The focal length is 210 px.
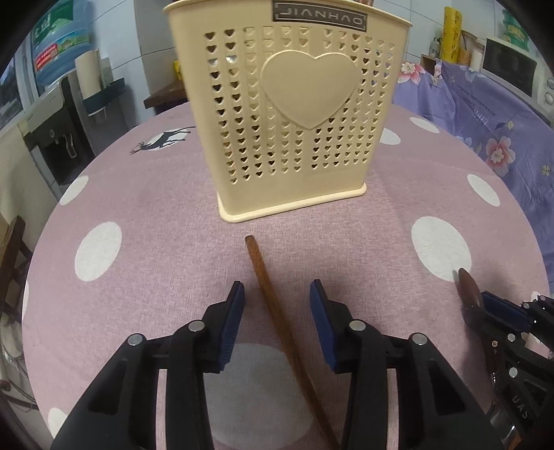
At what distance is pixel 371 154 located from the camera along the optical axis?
0.152m

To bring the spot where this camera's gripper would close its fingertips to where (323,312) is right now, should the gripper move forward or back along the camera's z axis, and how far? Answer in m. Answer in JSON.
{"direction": "back", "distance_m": 0.042}

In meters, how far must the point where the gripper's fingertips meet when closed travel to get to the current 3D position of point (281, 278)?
0.008

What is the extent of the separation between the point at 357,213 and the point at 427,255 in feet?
0.235

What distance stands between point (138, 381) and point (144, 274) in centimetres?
11.1

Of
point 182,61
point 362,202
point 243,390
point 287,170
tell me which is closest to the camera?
point 182,61

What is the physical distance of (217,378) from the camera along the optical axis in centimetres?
9.7

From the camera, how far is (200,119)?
0.326 ft

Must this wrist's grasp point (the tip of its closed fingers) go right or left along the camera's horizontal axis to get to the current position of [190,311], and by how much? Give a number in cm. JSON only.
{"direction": "left", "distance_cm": 5.7}

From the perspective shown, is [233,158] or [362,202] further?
[362,202]

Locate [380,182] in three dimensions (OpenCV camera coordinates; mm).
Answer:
(105, -51, 196)

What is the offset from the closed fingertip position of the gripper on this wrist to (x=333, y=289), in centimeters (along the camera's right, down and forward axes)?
(3.7, 0.2, 0.1)

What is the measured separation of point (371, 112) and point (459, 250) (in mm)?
146

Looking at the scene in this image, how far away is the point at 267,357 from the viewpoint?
106 millimetres

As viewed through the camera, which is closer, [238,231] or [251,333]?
[251,333]

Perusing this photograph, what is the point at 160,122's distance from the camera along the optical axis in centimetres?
33.7

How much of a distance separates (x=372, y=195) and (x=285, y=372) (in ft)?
0.540

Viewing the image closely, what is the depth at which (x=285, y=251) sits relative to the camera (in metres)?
0.150

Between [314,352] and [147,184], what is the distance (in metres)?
0.235

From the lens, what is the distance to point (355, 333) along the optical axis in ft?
0.236

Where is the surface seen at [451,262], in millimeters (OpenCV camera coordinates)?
(149, 26, 136)

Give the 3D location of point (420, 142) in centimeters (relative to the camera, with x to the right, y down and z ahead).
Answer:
(23.1, -14.5, 26.6)

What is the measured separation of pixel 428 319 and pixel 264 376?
0.374 feet

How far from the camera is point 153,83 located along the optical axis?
58.8 cm

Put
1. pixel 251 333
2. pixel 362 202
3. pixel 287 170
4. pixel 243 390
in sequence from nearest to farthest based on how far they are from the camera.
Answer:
1. pixel 243 390
2. pixel 251 333
3. pixel 287 170
4. pixel 362 202

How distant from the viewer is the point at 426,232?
0.156 m

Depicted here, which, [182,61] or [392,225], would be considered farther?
[392,225]
